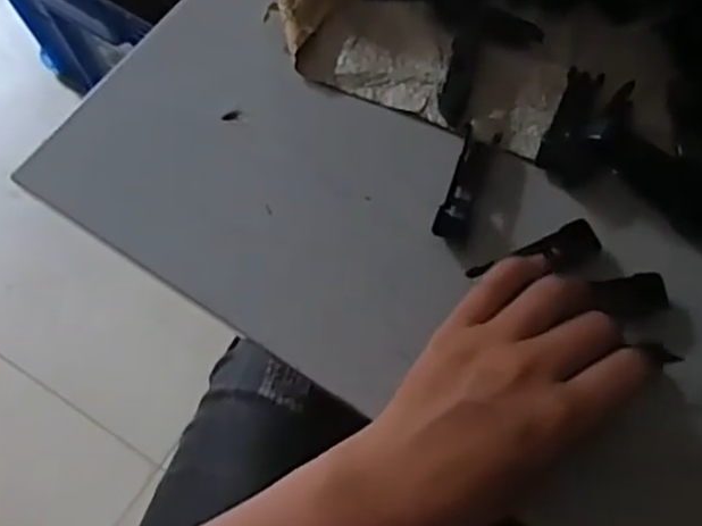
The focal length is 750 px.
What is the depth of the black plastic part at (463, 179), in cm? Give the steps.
Edges: (482, 141), (445, 243)
Actual span ≈ 5.7 cm
Apparent span = sqrt((482 - 445)^2 + (243 - 141)^2) = 109 px
Depth = focal length * actual span / apparent span = 750 * 5.7 / 109 = 39.2 cm
